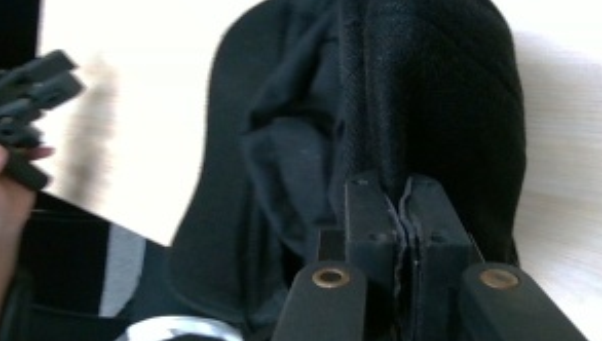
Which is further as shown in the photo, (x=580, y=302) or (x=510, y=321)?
(x=580, y=302)

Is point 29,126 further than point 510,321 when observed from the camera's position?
Yes

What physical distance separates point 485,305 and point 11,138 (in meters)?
0.458

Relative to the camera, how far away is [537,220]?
0.722 feet

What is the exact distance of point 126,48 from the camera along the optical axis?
0.509m

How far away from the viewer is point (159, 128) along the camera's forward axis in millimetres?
461

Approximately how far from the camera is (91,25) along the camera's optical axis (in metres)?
0.565

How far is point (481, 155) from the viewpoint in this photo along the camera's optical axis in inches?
5.33

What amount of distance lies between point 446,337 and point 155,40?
0.456 m

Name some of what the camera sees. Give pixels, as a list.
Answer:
- black fabric (430,66)

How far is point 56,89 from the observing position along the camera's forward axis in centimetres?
44.1

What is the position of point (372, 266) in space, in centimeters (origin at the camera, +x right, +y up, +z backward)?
(1.3, -1.7, -7.9)

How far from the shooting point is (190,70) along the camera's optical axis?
0.427 meters

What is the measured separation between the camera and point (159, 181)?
0.459 m

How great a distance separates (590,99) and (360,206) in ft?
0.578

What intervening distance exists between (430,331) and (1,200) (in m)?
0.449

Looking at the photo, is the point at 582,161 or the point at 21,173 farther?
the point at 21,173

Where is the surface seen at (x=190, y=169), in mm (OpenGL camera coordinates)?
(-100, 1, -424)
